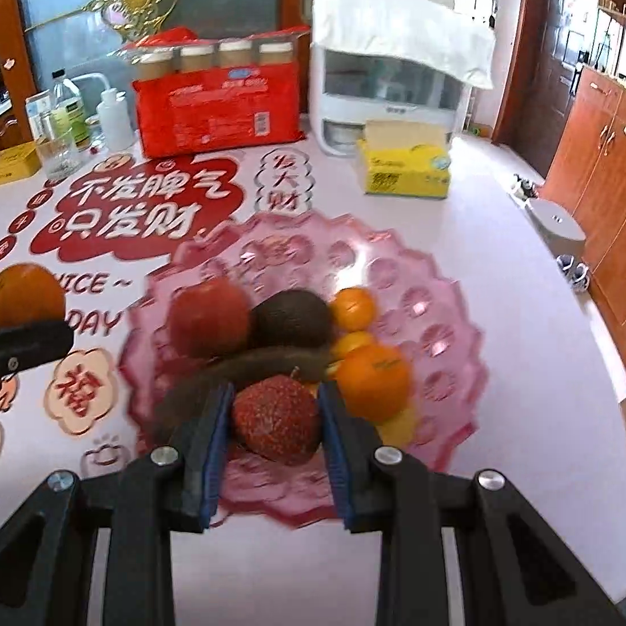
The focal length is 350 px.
How wide is the red apple at (211, 313), so I know how far to open the claw?
2.4 inches.

how far away is the pink plastic fruit tray from the camera in this shot
13.3 inches.

Camera-to-dark avocado at (294, 315) range?
10.9 inches.

